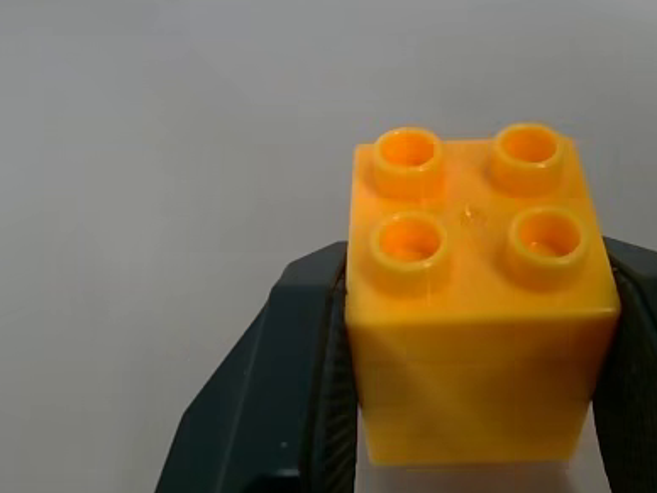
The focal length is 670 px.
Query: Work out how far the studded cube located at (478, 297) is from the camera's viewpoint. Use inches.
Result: 3.0 inches
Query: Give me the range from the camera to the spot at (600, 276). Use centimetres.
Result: 7.5 centimetres
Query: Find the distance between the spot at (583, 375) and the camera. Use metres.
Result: 0.080 metres
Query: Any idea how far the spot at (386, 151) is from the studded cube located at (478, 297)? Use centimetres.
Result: 2.4 centimetres
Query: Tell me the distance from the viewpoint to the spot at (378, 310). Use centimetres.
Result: 7.6 centimetres
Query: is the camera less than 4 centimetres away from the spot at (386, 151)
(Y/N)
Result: N
